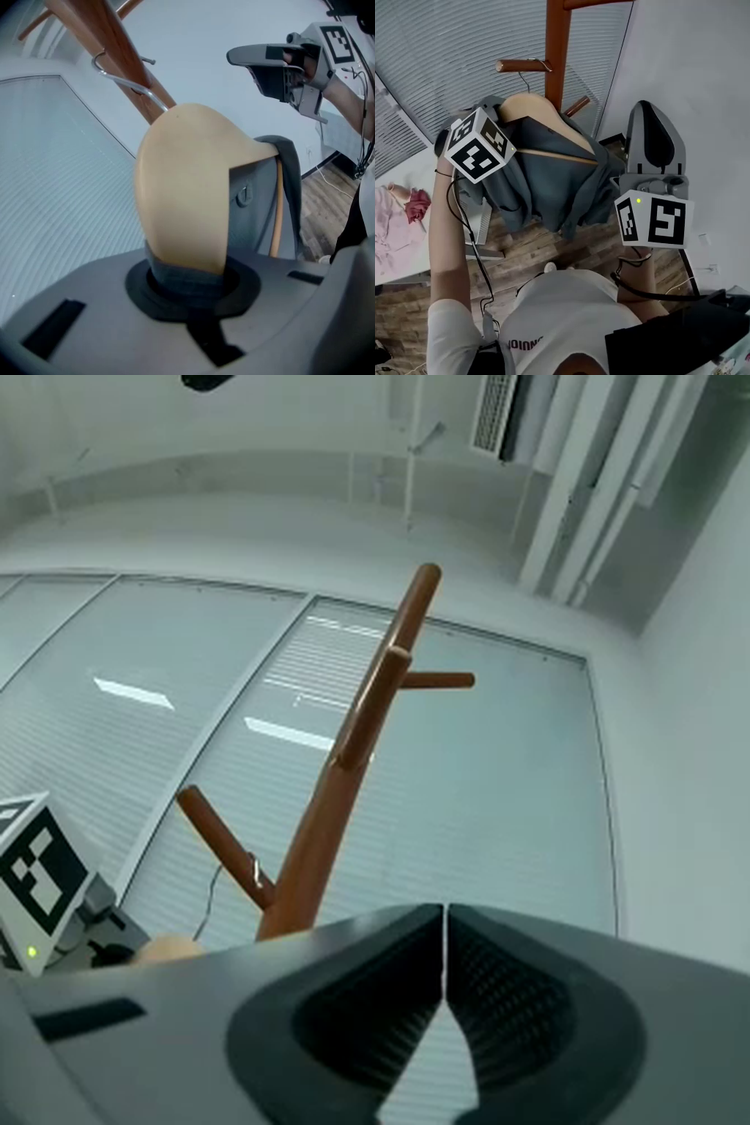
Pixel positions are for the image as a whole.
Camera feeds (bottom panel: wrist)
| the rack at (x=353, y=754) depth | 17 cm |
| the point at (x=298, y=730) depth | 81 cm |
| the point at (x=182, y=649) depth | 96 cm |
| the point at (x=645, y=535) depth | 100 cm |
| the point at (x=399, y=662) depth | 15 cm |
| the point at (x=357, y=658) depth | 94 cm |
